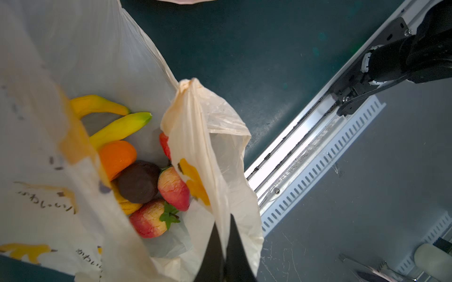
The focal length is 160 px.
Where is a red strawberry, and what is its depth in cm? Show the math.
Pixel: (173, 188)
Endpoints: (161, 172), (187, 209)
Span in the image = √((187 − 161)² + (209 − 172)²) = 45 px
Physical span ≈ 6.4 cm
Depth = focal length × physical span / span in the image = 160 × 6.4 / 45 = 22.8 cm
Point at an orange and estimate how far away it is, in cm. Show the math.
Pixel: (118, 153)
Endpoints: (108, 143), (124, 168)
Span in the image = √((124 − 108)² + (168 − 143)²) = 30 px
Physical span ≈ 4.1 cm
Depth = focal length × physical span / span in the image = 160 × 4.1 / 30 = 21.9 cm
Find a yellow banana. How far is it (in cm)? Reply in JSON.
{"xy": [124, 126], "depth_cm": 23.6}
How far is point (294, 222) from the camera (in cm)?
33.3
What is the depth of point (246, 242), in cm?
18.6
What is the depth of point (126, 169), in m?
0.235
